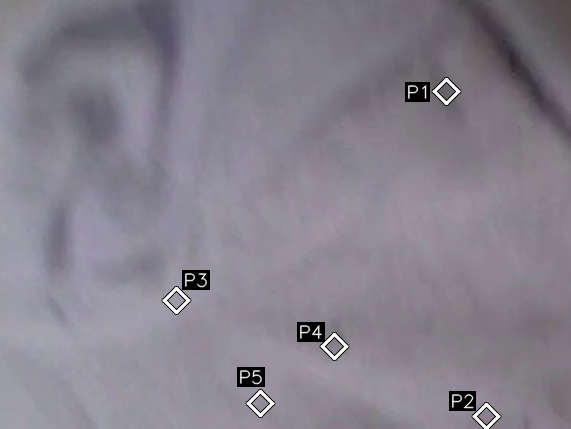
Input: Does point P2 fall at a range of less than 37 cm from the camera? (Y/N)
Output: Y.
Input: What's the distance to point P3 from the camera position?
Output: ~20 cm.
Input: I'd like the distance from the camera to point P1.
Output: ~15 cm.
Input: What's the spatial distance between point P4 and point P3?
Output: ~4 cm.
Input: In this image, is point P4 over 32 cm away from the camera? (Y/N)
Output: N.
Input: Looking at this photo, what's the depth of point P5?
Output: ~19 cm.
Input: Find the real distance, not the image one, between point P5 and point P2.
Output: ~5 cm.
